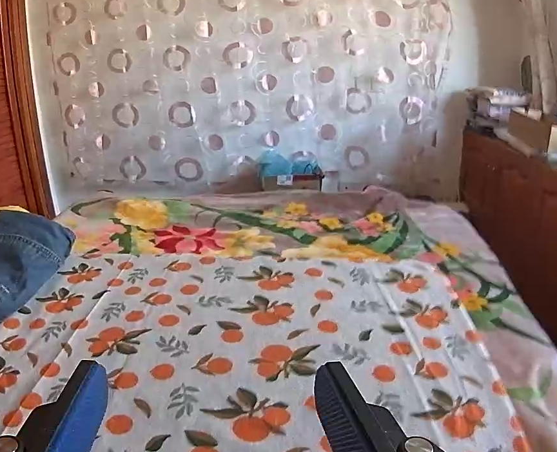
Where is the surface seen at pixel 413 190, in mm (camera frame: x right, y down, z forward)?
(770, -212, 2193)

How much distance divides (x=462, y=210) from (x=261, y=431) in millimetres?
2035

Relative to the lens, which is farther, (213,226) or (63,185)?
(63,185)

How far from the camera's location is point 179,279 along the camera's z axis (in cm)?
52.3

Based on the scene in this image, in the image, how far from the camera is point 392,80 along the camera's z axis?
78.08 inches

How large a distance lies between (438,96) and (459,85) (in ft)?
0.50

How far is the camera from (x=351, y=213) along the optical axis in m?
1.41

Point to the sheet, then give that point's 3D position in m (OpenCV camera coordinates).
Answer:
(246, 408), at (-0.024, 0.158, 0.323)

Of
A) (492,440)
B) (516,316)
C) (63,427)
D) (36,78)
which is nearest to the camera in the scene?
(63,427)

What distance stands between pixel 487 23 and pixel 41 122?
2.64 metres

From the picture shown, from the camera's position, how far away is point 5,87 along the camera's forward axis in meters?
1.07

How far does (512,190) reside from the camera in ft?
5.24

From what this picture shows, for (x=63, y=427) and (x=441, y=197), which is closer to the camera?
(x=63, y=427)

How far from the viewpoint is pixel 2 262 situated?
0.46 metres

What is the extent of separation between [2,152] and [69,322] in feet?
3.27

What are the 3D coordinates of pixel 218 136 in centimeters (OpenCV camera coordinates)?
(-31.2, -49.1, 213.2)

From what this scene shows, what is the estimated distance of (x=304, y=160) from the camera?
2166 mm

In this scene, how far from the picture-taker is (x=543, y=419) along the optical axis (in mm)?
571
